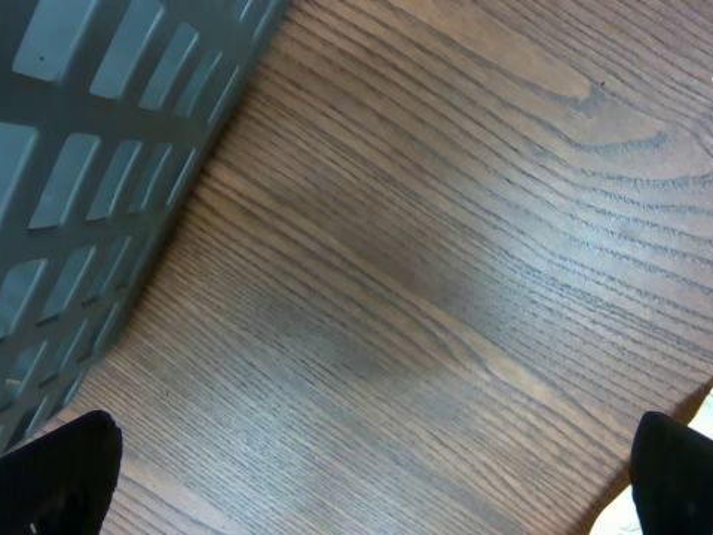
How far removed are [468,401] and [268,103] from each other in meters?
0.17

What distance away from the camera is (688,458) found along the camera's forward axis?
7.6 centimetres

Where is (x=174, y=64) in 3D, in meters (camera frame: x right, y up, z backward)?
(-0.052, 0.058, -0.138)

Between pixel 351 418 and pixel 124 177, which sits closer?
pixel 124 177

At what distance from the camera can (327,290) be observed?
0.24 metres

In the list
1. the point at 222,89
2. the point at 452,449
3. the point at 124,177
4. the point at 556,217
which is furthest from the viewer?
the point at 452,449

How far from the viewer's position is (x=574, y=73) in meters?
0.21

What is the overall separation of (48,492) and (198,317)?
0.18 meters

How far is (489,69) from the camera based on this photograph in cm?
21.6

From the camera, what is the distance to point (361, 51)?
0.22 m

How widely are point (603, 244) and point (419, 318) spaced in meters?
0.09

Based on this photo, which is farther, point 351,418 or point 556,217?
point 351,418

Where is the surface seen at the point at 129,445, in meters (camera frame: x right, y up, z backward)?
(-0.124, -0.097, -0.266)

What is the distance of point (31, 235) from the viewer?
118 mm

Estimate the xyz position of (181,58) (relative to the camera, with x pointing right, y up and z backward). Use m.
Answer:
(-0.050, 0.060, -0.140)

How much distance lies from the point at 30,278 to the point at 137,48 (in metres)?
0.07

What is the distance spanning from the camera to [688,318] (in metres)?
0.22

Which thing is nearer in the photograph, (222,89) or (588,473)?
(222,89)

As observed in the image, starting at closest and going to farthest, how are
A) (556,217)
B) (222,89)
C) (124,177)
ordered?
(124,177) < (222,89) < (556,217)

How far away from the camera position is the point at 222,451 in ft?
0.85

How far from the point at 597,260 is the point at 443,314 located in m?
0.08

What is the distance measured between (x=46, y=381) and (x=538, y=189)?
21.6 cm

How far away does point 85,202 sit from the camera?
13.3 cm
